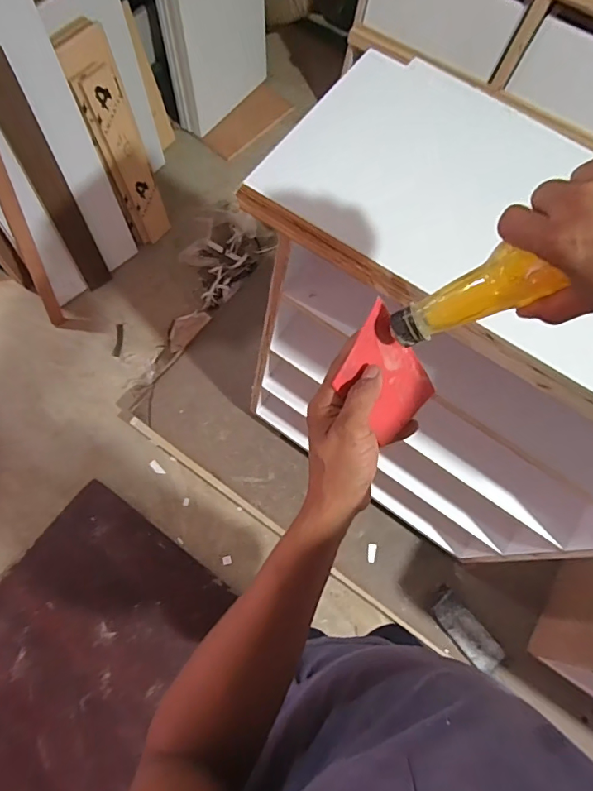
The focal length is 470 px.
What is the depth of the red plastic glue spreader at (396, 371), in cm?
39.0
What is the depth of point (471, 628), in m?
1.218
